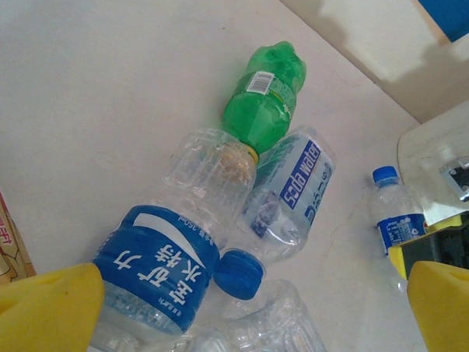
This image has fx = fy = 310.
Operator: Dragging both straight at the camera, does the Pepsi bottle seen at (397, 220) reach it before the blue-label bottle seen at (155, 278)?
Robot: No.
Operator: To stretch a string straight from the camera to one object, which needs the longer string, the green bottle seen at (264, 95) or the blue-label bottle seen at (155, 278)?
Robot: The green bottle.
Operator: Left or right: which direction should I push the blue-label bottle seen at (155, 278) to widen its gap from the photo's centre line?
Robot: Left.
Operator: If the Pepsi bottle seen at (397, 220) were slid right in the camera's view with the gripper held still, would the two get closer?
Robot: No.
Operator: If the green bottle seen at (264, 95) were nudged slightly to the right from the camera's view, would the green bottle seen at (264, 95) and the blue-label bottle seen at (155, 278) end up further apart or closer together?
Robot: Further apart.
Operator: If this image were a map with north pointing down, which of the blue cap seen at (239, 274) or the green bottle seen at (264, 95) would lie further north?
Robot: The blue cap.
